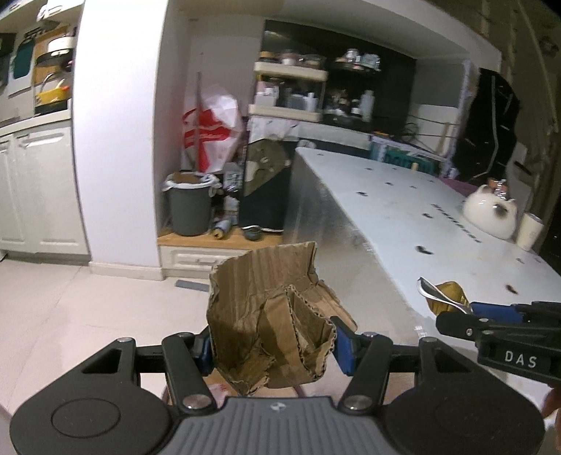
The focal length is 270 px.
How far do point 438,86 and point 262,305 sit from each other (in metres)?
1.608

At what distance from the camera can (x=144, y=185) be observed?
3.597 feet

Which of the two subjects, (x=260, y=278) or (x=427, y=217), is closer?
(x=260, y=278)

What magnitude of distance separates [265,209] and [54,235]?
3.980ft

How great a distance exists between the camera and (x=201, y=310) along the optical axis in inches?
46.25

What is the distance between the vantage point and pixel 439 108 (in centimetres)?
120.2

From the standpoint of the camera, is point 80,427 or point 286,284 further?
point 286,284

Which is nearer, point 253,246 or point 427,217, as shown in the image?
point 427,217

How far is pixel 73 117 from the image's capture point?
0.896 meters

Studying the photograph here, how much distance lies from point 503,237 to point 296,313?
74.3 centimetres

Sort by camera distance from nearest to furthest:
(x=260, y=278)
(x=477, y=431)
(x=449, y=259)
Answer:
(x=477, y=431) < (x=260, y=278) < (x=449, y=259)

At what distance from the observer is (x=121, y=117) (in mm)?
944

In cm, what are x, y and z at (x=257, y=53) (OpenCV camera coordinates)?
(-12.3, -98.0, 128.9)

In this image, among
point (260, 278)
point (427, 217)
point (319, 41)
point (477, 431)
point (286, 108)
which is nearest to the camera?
point (477, 431)

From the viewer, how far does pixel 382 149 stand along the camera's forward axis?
1.170 metres

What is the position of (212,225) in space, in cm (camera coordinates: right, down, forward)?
(-34.4, -1.2, 134.6)

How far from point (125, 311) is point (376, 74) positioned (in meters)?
1.610

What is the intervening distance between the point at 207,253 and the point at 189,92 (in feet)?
3.033

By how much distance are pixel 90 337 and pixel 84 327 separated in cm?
7.6

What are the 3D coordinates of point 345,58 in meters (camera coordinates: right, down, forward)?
(0.296, -0.789, 1.054)

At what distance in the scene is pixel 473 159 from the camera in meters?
1.133

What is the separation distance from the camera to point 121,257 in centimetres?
124.9

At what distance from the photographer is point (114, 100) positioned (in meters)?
0.904
